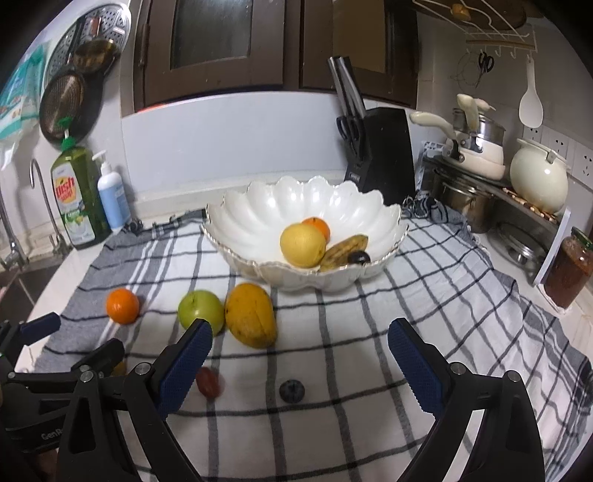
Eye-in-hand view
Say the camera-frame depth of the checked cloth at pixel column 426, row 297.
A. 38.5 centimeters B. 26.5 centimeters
B
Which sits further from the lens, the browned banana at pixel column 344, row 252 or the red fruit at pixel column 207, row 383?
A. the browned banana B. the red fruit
A
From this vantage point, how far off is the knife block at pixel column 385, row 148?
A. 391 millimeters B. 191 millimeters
A
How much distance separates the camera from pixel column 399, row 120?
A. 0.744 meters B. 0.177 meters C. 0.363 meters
C
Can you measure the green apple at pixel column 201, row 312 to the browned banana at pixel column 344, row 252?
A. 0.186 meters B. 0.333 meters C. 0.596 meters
A
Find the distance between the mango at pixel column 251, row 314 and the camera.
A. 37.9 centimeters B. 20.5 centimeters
B
